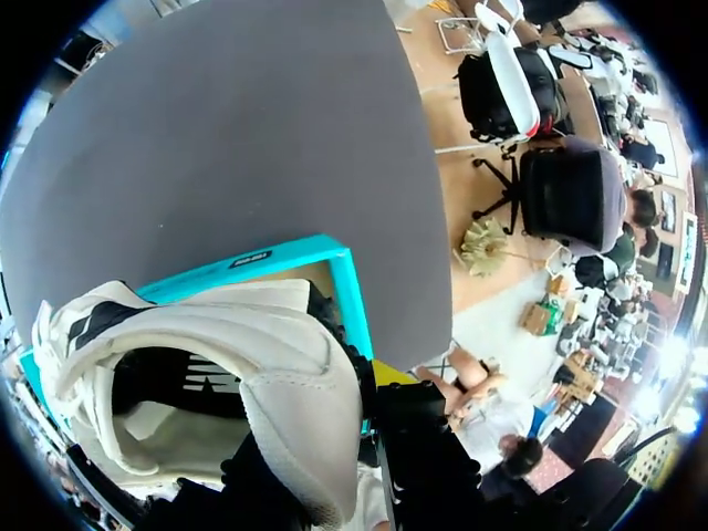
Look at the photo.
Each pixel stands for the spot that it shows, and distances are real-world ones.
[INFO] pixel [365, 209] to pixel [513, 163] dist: 64.2 in.
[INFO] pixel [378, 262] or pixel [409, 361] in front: Pixel [378, 262].
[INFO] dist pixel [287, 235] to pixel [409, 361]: 14.5 in.
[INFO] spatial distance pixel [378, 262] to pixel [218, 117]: 14.6 in.
